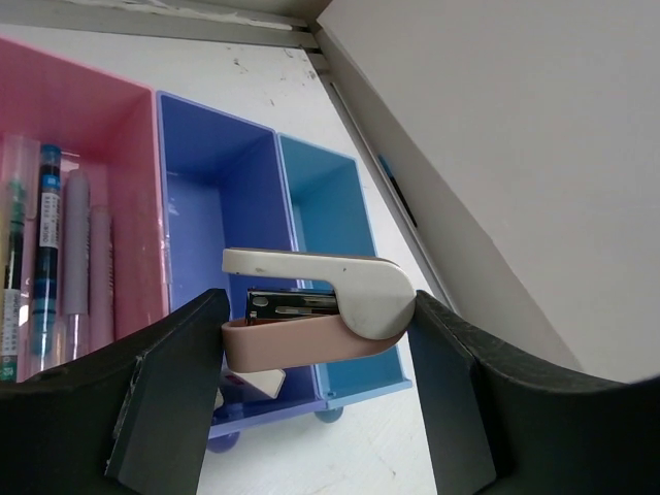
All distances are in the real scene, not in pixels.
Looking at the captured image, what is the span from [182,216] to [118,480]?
0.684ft

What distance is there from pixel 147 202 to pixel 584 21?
394mm

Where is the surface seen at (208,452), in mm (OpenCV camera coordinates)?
(-71, 113, 228)

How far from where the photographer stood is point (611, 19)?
0.34m

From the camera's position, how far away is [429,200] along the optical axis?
0.49m

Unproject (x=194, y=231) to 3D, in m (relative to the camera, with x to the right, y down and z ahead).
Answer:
(-0.091, -0.014, 0.265)

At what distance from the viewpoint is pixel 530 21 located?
1.214 ft

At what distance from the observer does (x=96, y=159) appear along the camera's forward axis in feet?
0.76

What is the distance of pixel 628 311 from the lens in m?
0.41

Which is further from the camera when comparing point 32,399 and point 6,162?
point 6,162

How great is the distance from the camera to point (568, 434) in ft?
0.17

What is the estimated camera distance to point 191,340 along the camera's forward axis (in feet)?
0.34

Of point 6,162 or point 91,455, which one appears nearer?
point 91,455

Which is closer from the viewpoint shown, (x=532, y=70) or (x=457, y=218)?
(x=532, y=70)

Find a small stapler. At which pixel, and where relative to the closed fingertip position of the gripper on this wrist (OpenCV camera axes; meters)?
(340, 294), offset (0.008, -0.003, -0.022)

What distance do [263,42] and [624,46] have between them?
12.94 inches

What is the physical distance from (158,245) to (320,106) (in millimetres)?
298

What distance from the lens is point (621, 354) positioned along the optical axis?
1.405 ft
